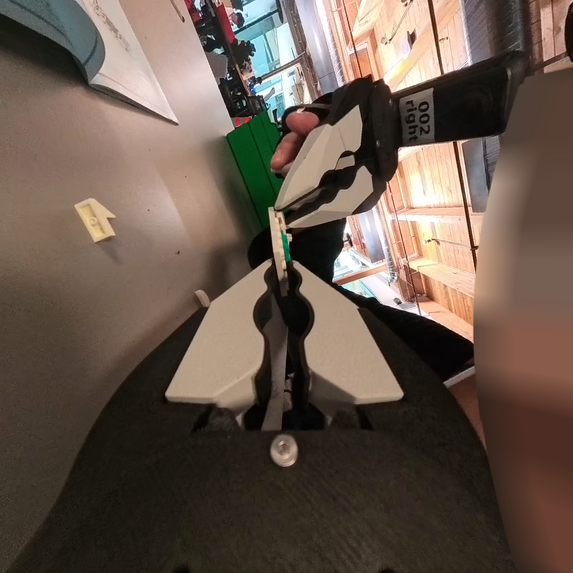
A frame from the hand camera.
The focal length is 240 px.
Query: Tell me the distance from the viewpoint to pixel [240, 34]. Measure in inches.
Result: Roughly 189.1 in from the viewpoint.
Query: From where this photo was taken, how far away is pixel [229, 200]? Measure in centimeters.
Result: Around 33.4 cm.
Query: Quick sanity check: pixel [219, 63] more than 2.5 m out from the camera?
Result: yes
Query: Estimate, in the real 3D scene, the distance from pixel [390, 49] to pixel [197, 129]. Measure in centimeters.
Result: I get 591.1 cm.
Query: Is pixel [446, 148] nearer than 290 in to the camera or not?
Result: yes
